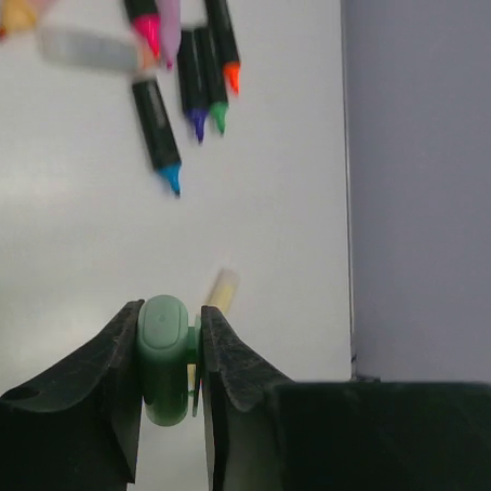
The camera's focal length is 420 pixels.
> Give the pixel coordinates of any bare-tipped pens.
<164, 136>
